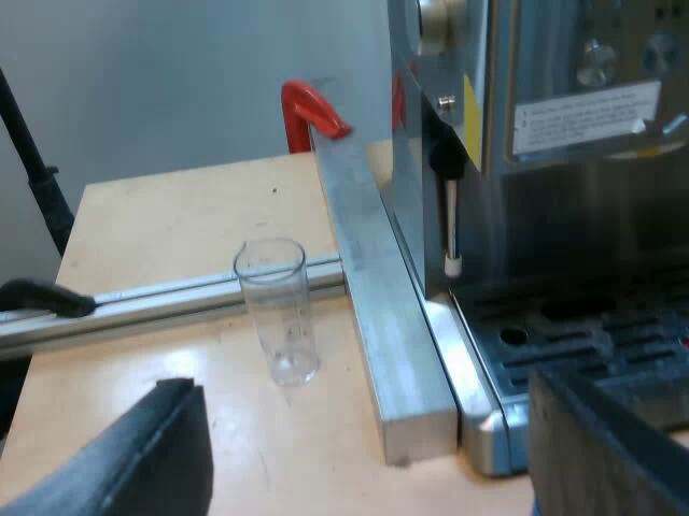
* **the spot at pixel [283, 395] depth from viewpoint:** 0.517 meters
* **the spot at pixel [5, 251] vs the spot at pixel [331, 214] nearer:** the spot at pixel [331, 214]
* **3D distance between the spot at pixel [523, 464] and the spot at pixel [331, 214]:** 0.292 meters
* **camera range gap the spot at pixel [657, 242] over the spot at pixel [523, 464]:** 0.085 meters
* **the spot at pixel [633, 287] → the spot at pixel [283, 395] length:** 0.280 meters
